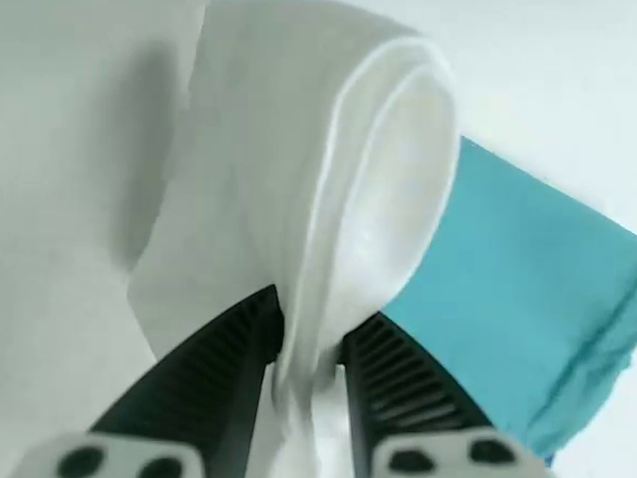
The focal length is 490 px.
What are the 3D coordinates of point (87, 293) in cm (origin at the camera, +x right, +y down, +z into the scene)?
(-11.7, 2.8, 25.3)

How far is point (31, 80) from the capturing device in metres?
0.244

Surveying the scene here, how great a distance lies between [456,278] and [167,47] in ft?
0.668

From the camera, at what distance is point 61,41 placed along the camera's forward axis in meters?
0.246

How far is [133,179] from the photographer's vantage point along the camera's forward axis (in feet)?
0.834

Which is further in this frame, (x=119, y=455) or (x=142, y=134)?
(x=142, y=134)

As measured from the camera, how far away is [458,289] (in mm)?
289

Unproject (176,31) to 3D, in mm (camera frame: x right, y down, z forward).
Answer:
(-73, -107, 255)

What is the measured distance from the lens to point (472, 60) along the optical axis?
283 mm

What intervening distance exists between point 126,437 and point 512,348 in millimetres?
266

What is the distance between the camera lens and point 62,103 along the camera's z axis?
0.811ft

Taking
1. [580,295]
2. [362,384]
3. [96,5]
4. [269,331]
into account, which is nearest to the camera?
[362,384]

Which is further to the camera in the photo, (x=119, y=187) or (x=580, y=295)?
(x=580, y=295)

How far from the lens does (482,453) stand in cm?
7.7

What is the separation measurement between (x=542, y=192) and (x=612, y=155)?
0.176 feet

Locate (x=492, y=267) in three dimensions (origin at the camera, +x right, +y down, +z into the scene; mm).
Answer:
(104, 17, 292)

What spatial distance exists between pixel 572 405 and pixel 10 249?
0.329 metres

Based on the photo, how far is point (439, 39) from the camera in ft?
0.916

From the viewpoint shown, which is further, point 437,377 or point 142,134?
point 142,134

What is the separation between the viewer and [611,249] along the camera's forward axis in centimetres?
30.4

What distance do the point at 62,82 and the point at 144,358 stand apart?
5.73 inches

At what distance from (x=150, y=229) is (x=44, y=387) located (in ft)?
0.310

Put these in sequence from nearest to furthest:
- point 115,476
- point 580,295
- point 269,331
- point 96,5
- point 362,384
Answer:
point 115,476
point 362,384
point 269,331
point 96,5
point 580,295
